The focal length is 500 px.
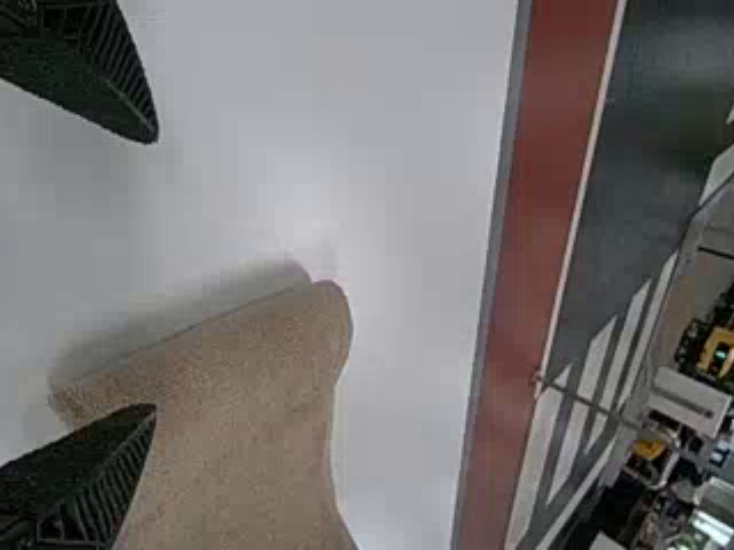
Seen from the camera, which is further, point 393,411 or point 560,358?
point 560,358

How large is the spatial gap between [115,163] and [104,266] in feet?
0.16

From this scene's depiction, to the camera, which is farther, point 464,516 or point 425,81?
point 464,516

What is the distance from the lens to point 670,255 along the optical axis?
5406mm

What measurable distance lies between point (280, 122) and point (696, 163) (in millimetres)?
5671

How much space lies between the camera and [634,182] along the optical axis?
356.1cm

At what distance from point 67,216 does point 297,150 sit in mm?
129

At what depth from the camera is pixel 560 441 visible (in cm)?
459.6

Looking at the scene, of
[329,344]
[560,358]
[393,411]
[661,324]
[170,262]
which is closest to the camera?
[170,262]

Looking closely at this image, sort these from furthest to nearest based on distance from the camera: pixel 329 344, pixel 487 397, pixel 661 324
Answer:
pixel 661 324
pixel 487 397
pixel 329 344

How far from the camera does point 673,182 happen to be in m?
4.39

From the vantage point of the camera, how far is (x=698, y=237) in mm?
5808

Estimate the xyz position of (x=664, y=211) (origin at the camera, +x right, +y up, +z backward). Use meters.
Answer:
(2.696, 0.573, -4.529)

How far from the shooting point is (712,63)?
4.00 meters

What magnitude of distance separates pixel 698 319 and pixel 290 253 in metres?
9.27

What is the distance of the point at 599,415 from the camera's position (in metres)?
5.51

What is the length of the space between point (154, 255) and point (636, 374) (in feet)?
23.01

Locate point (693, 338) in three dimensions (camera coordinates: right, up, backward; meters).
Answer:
(4.945, -0.957, -7.554)

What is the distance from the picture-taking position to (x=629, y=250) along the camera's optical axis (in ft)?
13.55

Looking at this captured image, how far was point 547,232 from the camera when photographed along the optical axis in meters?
2.77

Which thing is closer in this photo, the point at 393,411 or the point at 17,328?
the point at 17,328

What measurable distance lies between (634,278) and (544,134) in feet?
9.16

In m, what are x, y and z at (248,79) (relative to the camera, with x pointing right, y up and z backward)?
(-0.061, 0.102, -0.255)
